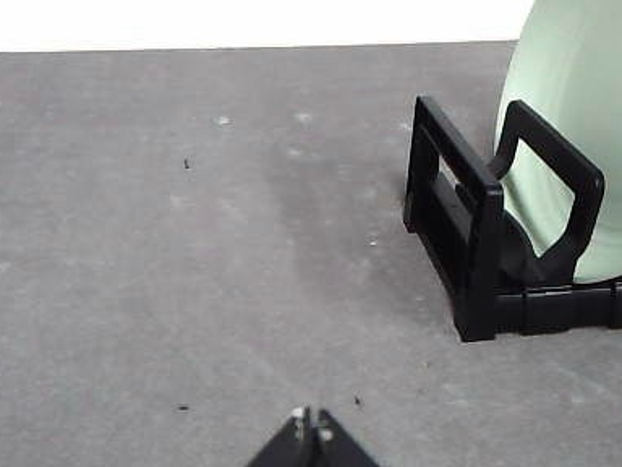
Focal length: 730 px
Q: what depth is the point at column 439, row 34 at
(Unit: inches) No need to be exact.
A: 32 in
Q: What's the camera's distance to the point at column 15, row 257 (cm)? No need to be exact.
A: 40 cm
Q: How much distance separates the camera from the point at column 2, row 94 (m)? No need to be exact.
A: 0.63 m
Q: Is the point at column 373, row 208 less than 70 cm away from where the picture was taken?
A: yep
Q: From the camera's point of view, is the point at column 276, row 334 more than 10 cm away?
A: yep
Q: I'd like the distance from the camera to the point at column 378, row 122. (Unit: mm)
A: 595 mm
